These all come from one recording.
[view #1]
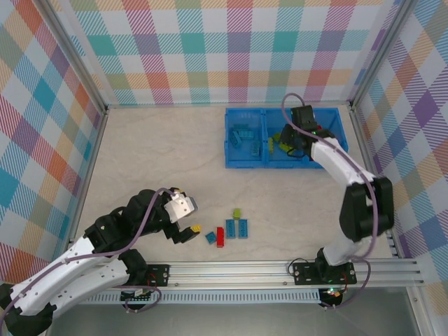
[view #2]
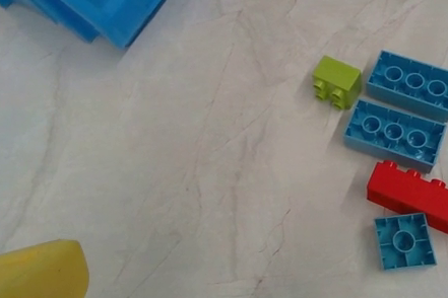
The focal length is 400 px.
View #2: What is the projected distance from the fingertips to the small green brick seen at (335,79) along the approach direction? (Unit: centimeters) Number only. 20.4
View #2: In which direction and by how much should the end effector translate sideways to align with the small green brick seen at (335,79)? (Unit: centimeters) 3.9 right
